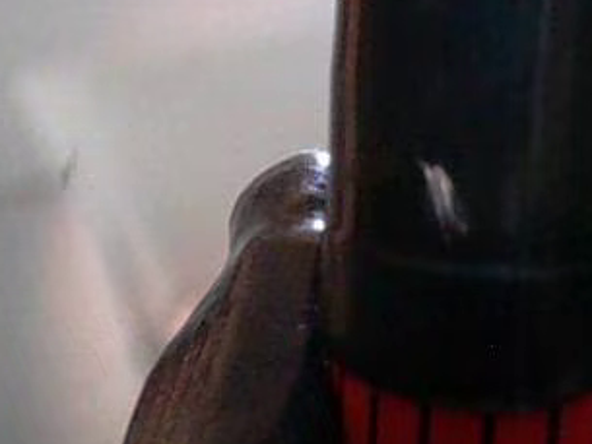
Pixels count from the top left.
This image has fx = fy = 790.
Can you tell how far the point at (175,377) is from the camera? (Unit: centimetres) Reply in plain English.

Roughly 6.3 centimeters.

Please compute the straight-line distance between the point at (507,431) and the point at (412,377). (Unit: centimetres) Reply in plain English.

0.8 centimeters

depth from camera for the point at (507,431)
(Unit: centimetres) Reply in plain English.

The depth is 5.7 centimeters.

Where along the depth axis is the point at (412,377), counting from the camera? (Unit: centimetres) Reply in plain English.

The depth is 5.8 centimeters.

